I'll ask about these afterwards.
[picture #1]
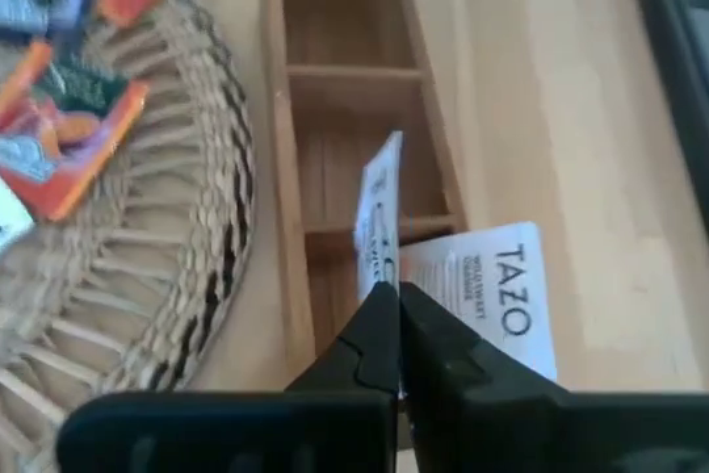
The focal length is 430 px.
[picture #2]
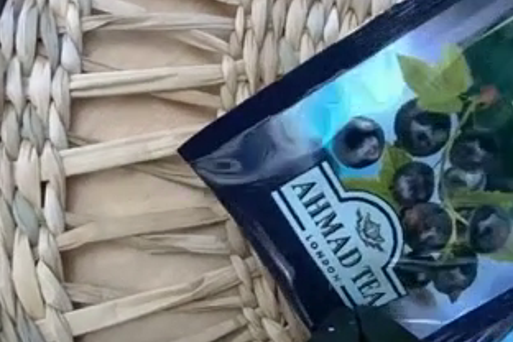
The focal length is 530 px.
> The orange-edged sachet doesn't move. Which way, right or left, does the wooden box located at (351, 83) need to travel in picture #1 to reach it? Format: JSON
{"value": "left"}
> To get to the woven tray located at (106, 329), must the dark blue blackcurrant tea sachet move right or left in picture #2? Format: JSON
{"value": "left"}
